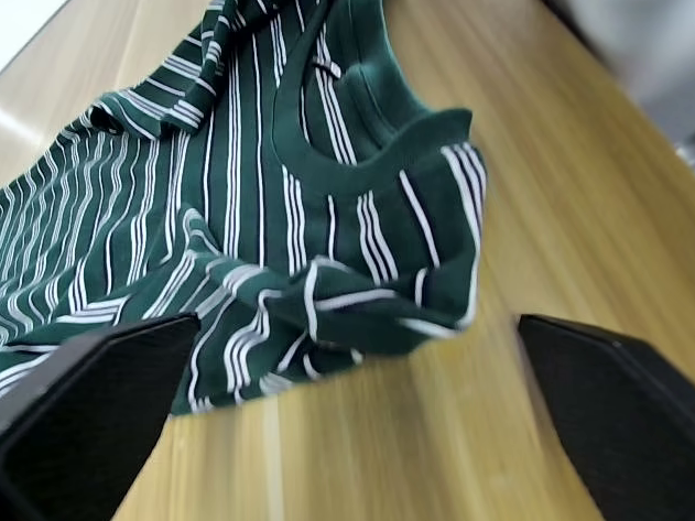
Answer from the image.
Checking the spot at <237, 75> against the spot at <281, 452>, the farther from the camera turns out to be the spot at <237, 75>.
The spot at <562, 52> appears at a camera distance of 5.3 inches.
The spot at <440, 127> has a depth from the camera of 4.7 inches.
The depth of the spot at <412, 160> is 4.9 inches.
